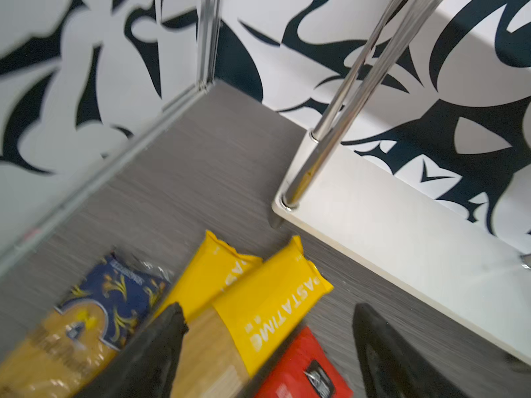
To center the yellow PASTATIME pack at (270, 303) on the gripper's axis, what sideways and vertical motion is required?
0.8 centimeters to the right, then 15.0 centimeters down
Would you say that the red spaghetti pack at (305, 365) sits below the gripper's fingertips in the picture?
yes
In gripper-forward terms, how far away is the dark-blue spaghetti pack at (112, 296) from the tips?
9.9 centimeters
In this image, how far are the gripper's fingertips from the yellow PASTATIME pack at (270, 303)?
19.4 centimeters
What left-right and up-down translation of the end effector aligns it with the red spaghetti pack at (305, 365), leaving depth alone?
4.6 centimeters to the right, then 19.2 centimeters down
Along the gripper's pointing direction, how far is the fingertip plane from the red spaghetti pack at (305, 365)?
8.0 centimeters
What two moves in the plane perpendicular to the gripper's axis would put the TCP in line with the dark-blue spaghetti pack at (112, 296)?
15.9 centimeters to the left, then 10.8 centimeters down
